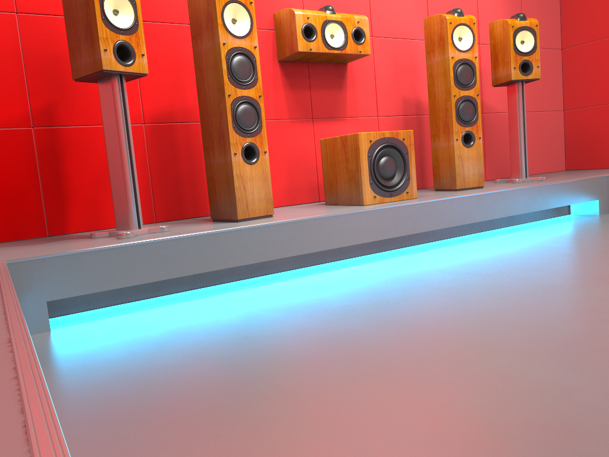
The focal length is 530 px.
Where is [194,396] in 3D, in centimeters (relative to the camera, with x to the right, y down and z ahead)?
(-23, 36, 112)

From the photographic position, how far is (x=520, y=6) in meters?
4.07

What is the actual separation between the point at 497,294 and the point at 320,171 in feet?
5.51

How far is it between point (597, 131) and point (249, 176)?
3.22m

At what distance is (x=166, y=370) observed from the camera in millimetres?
1286

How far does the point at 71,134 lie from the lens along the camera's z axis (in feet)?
8.10

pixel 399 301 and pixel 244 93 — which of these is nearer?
pixel 399 301

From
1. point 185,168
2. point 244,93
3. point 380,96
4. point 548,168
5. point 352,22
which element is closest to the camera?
point 244,93

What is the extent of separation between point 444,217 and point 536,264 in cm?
63

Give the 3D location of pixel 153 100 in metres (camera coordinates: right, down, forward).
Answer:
(-0.76, -0.64, 2.66)

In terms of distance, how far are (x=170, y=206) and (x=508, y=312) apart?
71.0 inches

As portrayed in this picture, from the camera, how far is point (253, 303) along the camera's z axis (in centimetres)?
187

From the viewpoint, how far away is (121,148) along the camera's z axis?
2.11 m

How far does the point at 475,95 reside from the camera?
3.09m

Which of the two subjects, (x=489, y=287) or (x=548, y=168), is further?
(x=548, y=168)

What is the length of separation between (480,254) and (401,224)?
386 mm

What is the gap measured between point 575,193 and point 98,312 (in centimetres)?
278

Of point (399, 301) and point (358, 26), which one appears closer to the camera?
point (399, 301)

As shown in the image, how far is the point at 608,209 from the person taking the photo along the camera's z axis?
11.2 feet

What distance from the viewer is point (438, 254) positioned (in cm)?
249

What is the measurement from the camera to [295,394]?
3.54 feet

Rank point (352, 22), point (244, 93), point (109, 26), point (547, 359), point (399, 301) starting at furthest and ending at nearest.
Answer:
point (352, 22) > point (244, 93) > point (109, 26) > point (399, 301) > point (547, 359)

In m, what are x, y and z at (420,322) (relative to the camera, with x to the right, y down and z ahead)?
(0.33, 0.27, 1.48)
